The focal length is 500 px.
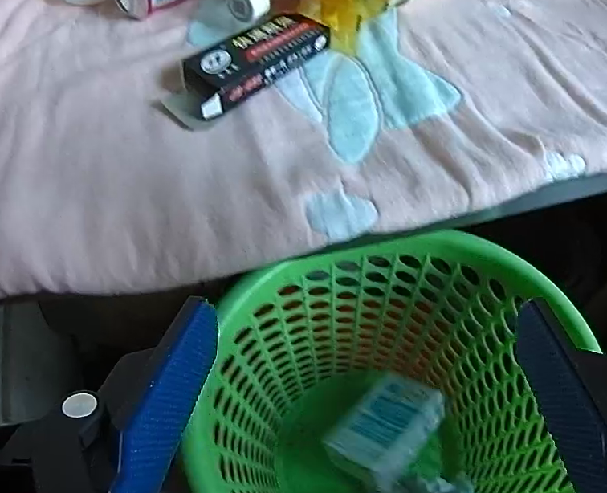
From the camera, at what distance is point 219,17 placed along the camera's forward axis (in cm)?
37.4

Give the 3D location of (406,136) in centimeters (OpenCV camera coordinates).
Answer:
(6.5, -7.0, 30.3)

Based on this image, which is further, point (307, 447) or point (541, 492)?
point (307, 447)

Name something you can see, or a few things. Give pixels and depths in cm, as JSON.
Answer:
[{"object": "small box", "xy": [384, 420], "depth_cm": 43.3}, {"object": "green basket", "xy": [283, 291], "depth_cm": 34.7}]

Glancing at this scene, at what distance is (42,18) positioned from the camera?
0.38 metres

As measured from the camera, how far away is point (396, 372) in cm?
50.8

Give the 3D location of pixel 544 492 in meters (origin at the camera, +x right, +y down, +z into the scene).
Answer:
(0.156, 0.175, 0.280)

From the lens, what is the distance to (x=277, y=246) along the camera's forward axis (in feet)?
0.82

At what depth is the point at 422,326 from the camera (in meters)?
0.42

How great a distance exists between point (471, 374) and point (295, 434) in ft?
0.63

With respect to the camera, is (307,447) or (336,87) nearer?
(336,87)

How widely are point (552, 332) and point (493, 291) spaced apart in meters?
0.27

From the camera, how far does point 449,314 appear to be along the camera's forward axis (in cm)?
39.4

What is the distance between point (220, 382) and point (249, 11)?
25.9 cm

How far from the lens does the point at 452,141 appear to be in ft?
0.95

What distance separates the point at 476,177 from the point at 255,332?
0.597ft

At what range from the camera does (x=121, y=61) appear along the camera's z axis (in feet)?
1.11

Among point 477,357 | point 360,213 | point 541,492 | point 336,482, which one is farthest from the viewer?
point 336,482
